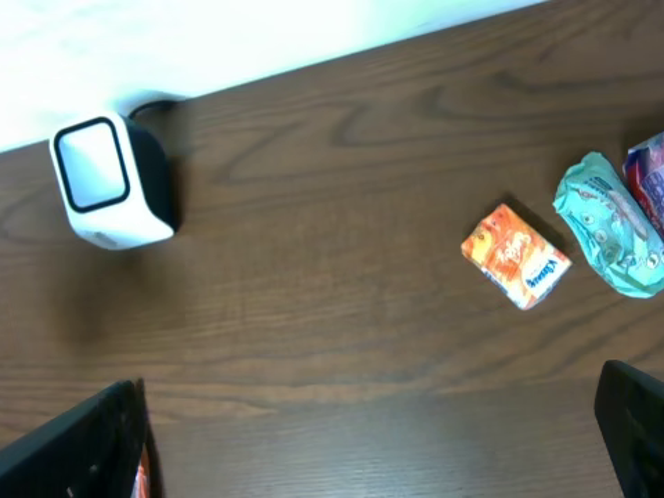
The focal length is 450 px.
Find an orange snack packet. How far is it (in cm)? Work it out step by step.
Position in the image: (505, 248)
Edges: (480, 223), (551, 290)
Size in the image = sqrt((551 - 480)^2 + (290 - 223)^2) = 98 px
Physical size: about 7.6 cm
Depth = focal length * physical size / size in the image = 450 * 7.6 / 98 = 34.9 cm
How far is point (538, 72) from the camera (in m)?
0.423
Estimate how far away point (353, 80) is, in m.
0.471
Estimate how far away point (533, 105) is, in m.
0.417
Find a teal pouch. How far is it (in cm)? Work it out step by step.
Position in the image: (631, 260)
Edges: (569, 168), (654, 293)
Size in the image = sqrt((654 - 569)^2 + (293 - 168)^2) = 151 px
Physical size: about 11.4 cm
Depth = focal length * physical size / size in the image = 450 * 11.4 / 151 = 34.0 cm
